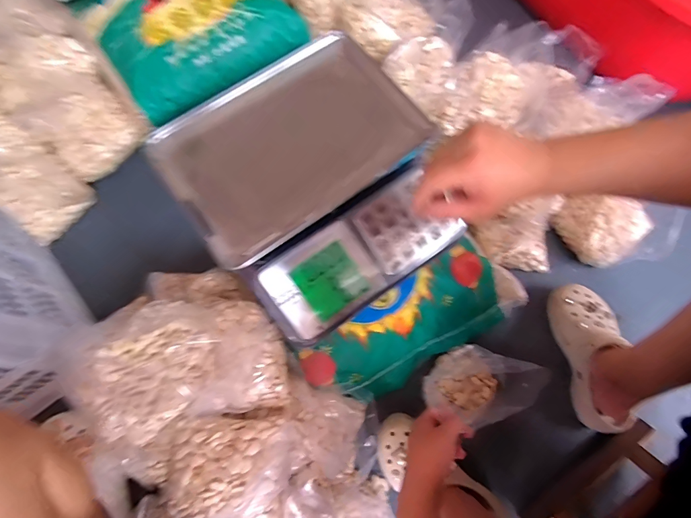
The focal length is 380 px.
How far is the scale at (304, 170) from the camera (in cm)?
53.3
